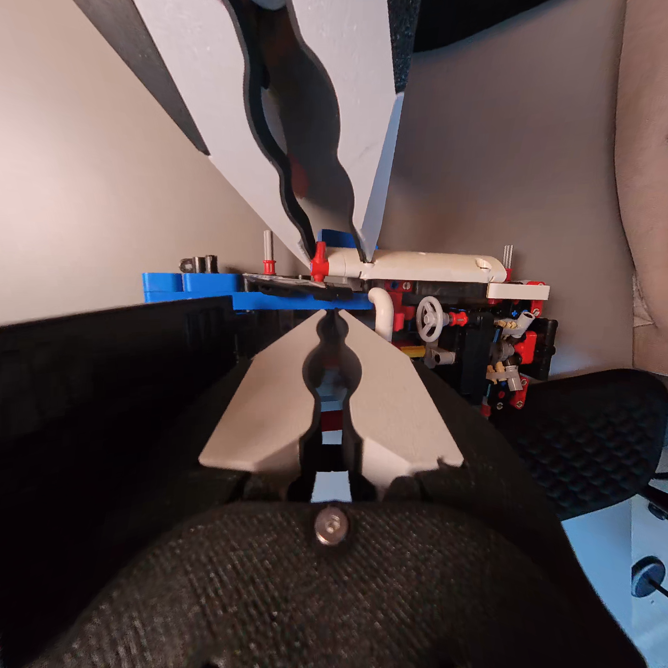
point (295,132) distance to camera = 15.8cm
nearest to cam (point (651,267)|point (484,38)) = point (484,38)
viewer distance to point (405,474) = 6.4cm
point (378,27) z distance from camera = 7.7cm
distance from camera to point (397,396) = 8.2cm
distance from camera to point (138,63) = 8.4cm
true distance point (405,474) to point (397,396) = 2.3cm
